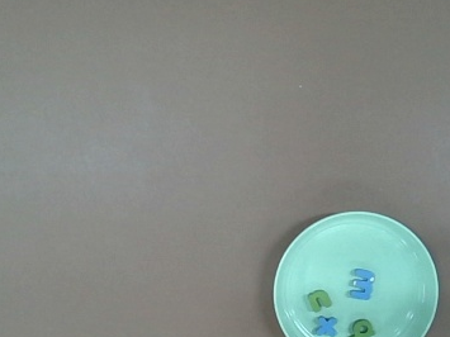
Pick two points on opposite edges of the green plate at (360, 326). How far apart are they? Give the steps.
True size ≈ 19.9 cm
Opposite edges: (274, 292), (437, 292)
Size in pixels = 437 - 274 = 163 px
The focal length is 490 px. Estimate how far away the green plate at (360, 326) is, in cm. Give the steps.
Distance = focal length × true size / size in pixels = 490 × 19.9 / 163 = 59.8 cm
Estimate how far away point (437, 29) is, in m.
0.591
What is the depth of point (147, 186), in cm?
61.3
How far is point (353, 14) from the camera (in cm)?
59.0
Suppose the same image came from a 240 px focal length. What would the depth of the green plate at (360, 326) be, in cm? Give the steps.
Distance = focal length × true size / size in pixels = 240 × 19.9 / 163 = 29.3 cm
